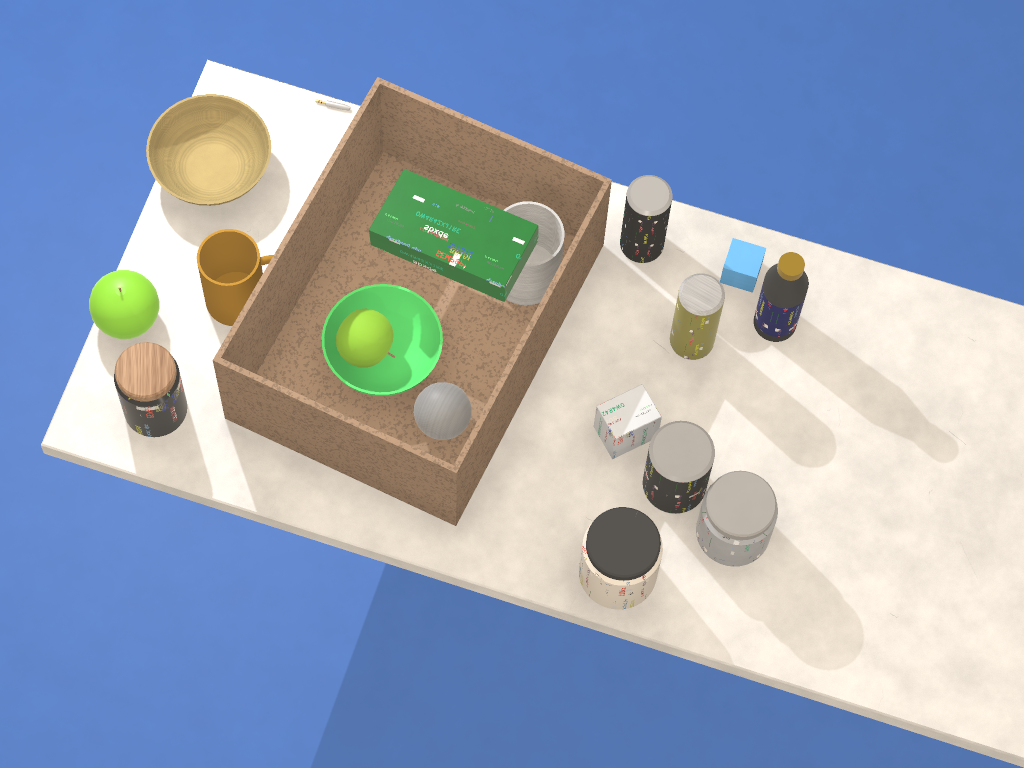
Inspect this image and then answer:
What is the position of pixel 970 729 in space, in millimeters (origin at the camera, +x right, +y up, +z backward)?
(511, -385, -2855)

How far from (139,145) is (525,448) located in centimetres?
126.0

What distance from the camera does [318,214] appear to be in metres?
2.96

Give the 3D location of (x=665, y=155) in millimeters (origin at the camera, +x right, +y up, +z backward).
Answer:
(240, 357, -4004)

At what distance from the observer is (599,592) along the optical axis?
285.9 cm

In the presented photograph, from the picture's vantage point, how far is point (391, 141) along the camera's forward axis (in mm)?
3082

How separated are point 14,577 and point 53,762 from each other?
284 mm

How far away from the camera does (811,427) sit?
117.82 inches

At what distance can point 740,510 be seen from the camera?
2845 mm

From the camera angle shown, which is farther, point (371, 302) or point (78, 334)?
point (78, 334)

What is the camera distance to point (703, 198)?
397.7 cm

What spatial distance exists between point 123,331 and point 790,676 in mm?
861

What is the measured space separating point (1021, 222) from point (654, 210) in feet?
3.94

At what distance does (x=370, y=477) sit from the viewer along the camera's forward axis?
9.592 ft

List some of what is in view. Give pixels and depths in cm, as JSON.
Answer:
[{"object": "box", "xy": [454, 235], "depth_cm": 291.7}, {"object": "bottle", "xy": [781, 298], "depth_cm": 292.9}]

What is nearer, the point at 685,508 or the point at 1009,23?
the point at 685,508

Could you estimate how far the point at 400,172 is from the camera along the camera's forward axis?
10.195 ft

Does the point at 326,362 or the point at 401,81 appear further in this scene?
the point at 401,81
